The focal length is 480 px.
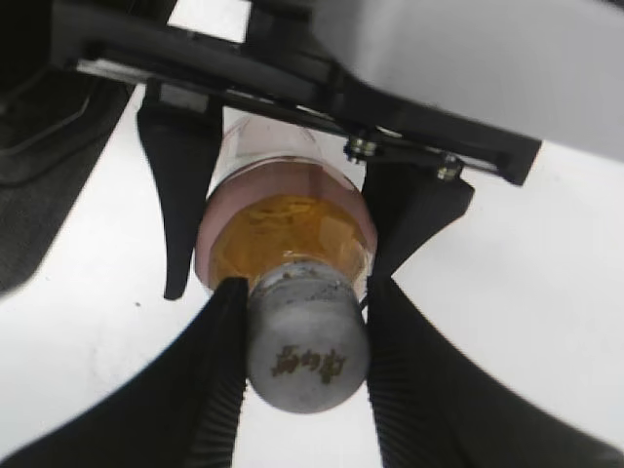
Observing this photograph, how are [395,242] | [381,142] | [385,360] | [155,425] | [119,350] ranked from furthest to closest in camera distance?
[119,350]
[395,242]
[381,142]
[385,360]
[155,425]

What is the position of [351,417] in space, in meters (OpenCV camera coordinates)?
(0.029, 0.158, 0.377)

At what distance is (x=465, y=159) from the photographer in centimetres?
15.5

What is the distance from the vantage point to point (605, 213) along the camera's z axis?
14.66 inches

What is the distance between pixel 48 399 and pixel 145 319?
0.281ft

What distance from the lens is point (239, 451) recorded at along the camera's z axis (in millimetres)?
366

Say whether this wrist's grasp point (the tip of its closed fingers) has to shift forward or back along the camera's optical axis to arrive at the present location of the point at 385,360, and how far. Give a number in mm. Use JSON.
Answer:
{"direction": "back", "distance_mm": 26}

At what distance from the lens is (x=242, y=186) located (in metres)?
0.15

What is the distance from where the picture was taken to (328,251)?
0.13m

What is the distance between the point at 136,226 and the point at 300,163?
0.19 metres

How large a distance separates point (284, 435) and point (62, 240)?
0.704ft

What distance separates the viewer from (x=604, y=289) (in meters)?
0.39

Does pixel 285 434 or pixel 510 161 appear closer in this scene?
pixel 510 161

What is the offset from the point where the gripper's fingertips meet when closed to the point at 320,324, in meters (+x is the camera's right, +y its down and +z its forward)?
(0.002, -0.002, -0.020)

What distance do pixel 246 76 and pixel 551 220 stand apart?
0.31 m

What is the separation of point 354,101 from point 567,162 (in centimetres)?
28.5

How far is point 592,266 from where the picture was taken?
0.38 m

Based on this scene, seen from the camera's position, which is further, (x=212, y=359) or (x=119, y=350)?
(x=119, y=350)

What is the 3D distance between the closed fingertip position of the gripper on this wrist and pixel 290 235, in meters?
0.03

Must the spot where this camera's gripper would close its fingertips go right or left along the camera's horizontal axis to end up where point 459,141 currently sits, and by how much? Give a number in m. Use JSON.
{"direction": "right", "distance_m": 0.045}

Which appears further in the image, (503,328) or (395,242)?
(503,328)

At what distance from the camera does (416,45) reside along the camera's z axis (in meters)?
0.07

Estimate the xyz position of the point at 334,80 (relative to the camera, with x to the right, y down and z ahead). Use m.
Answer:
(0.005, -0.036, 0.129)

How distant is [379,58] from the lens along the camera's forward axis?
0.07 meters

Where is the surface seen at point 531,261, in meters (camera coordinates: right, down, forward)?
(0.168, 0.036, 0.373)

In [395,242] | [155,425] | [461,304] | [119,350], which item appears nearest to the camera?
[155,425]

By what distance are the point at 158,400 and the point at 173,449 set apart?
0.01 m
